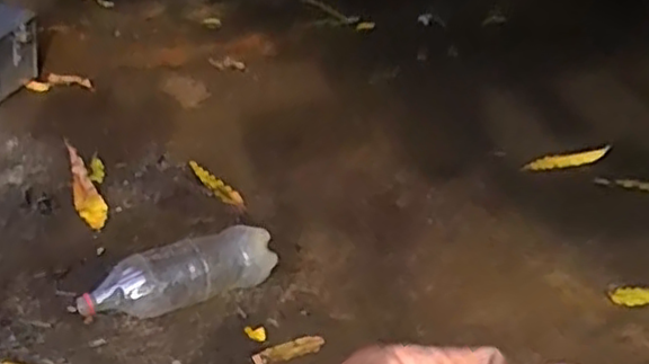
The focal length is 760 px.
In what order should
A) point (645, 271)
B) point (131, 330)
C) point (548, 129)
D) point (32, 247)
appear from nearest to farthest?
1. point (131, 330)
2. point (32, 247)
3. point (645, 271)
4. point (548, 129)

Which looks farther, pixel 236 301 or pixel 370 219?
pixel 370 219

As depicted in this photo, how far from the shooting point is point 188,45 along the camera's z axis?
1761 mm

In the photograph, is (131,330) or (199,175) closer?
(131,330)

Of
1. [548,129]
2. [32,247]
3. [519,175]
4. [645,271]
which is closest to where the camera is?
[32,247]

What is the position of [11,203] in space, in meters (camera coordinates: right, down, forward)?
(-0.509, 0.031, 1.180)

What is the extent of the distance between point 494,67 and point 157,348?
46.61 inches

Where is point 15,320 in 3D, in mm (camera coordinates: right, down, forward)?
(-427, 190, 985)

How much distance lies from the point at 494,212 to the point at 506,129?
0.941 feet

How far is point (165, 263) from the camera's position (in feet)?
3.353

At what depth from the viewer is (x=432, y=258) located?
126.1 cm

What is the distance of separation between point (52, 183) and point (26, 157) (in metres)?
0.079

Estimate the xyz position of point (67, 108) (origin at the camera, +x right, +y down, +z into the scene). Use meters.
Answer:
(-0.505, -0.146, 1.456)

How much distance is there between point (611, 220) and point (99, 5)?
1.238 m

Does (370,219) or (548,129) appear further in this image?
(548,129)

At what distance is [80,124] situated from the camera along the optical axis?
141.1 centimetres

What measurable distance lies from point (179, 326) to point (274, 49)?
923 millimetres

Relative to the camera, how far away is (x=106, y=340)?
0.984 meters

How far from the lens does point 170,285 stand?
1.013 m

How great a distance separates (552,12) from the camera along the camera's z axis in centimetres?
224.5

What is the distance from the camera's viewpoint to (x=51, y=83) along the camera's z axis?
4.903 feet

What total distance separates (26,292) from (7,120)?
489mm

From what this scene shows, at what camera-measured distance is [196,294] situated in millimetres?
1050
